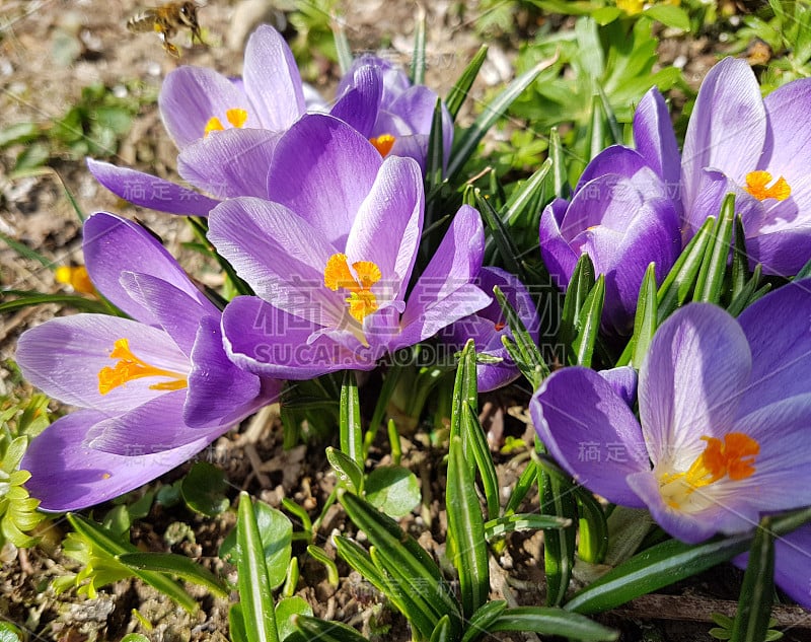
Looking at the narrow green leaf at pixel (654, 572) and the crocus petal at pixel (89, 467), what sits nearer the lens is the narrow green leaf.
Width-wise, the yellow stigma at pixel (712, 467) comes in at 9 millimetres.
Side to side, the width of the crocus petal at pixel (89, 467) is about 22 millimetres.
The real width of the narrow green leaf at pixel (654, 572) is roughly 8 millimetres.
